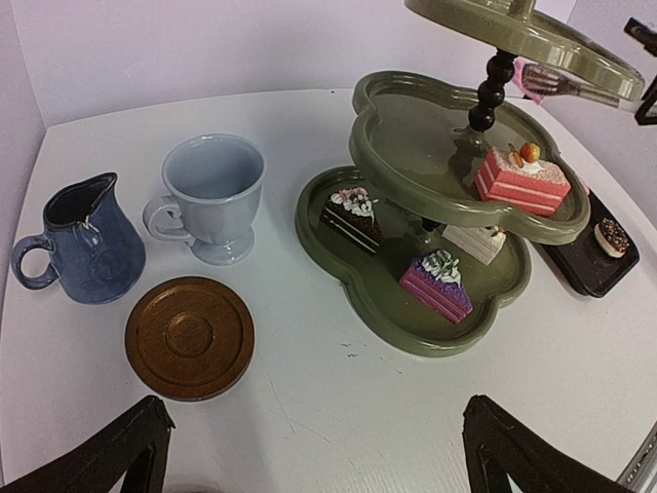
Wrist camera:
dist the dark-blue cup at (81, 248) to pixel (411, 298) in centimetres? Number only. 29.3
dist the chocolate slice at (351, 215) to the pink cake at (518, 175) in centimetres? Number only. 17.5
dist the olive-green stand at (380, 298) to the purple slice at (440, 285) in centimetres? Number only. 5.7
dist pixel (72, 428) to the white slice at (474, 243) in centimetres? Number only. 42.0
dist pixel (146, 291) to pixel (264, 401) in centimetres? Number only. 14.5
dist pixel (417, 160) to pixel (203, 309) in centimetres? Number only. 21.0
